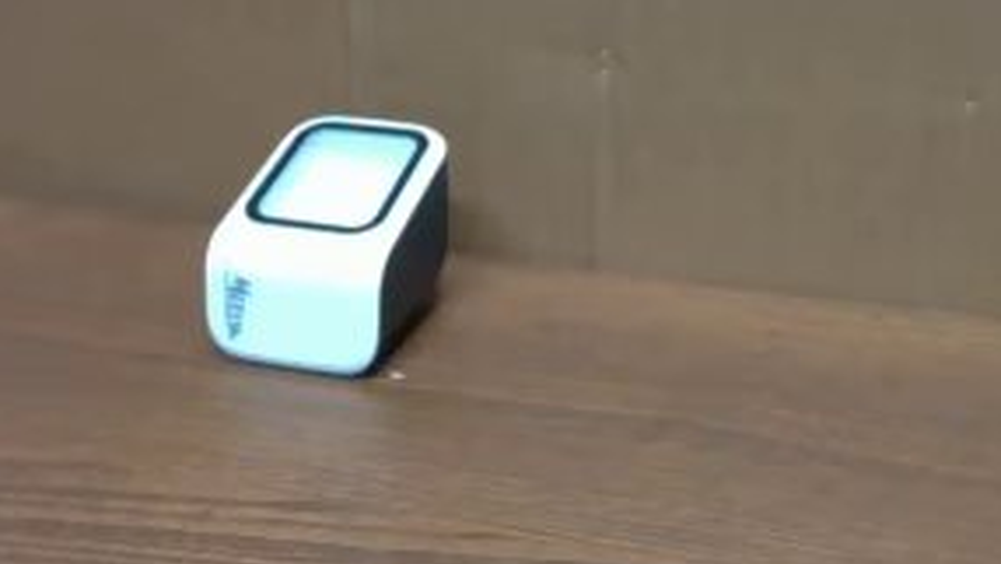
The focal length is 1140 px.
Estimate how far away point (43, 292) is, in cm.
60.7
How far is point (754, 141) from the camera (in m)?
0.608
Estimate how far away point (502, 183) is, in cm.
65.5
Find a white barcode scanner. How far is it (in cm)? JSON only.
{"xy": [330, 239], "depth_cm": 52.2}
